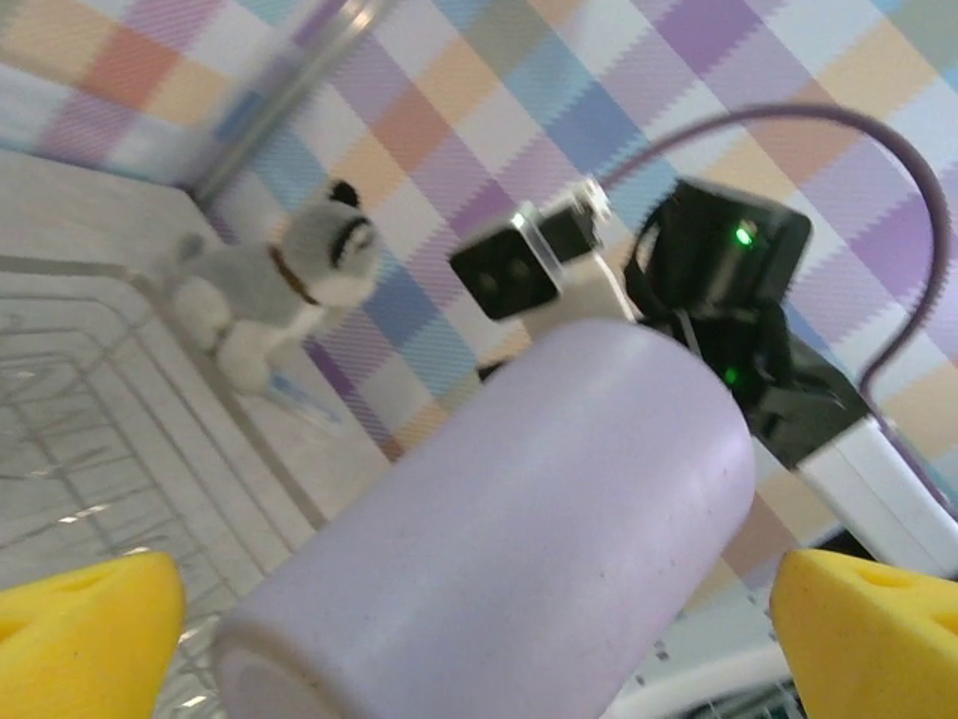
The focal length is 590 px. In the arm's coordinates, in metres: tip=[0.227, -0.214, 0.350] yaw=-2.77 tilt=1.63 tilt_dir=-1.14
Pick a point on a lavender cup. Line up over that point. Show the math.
Lavender cup: pixel (509, 526)
Going straight down, the gripper lands at: (406, 636)
Gap right in the picture ≈ 0.010 m
Gap up in the picture ≈ 0.022 m
Picture right, in the arm's axes = (cos(yaw), sin(yaw)) = (cos(-2.77), sin(-2.77)) = (-0.932, -0.363)
Picture up, in the arm's axes = (-sin(yaw), cos(yaw)) = (0.363, -0.932)
Move = gap right · picture right + gap up · picture up = 0.010 · (-0.932, -0.363) + 0.022 · (0.363, -0.932) = (-0.001, -0.024) m
New position = tip + move = (0.227, -0.214) + (-0.001, -0.024) = (0.226, -0.238) m
Distance to move = √((-0.001)² + (-0.024)²) = 0.024 m
Lined up already (within 0.02 m)? 0.024 ≥ 0.02, so no
